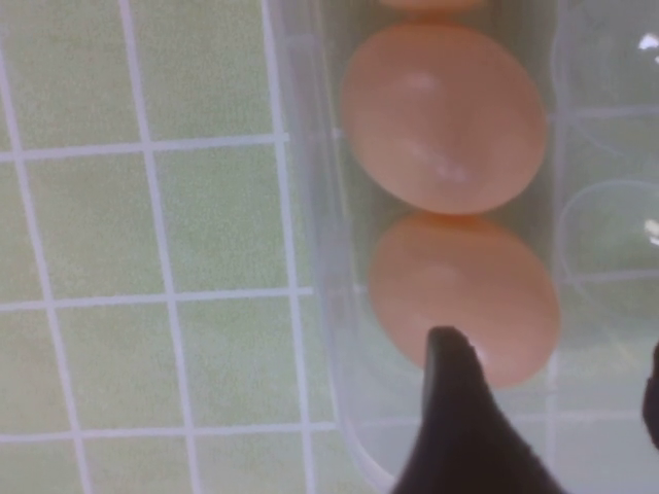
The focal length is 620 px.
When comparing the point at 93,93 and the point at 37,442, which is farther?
the point at 37,442

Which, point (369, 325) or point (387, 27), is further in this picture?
point (369, 325)

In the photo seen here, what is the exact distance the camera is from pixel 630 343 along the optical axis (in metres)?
0.196

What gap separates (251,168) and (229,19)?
1.68 inches

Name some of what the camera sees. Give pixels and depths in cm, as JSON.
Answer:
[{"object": "egg", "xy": [463, 296], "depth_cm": 15.7}]

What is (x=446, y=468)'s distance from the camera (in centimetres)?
6.8

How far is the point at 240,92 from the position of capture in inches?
7.25

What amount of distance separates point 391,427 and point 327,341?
38 mm

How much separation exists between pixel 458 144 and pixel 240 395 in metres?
0.114

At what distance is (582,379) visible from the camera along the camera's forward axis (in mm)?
201

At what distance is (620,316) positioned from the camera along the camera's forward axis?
19.3 centimetres

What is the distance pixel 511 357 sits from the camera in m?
0.158

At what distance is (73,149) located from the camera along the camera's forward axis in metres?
0.192

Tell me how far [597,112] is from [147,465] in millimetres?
185

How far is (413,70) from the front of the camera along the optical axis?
14.7 cm

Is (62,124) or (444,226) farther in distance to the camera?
(62,124)

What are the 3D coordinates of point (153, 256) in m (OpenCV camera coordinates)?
(-0.054, 0.001, 0.200)

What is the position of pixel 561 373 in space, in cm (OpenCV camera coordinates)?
(7.7, 3.8, 20.1)
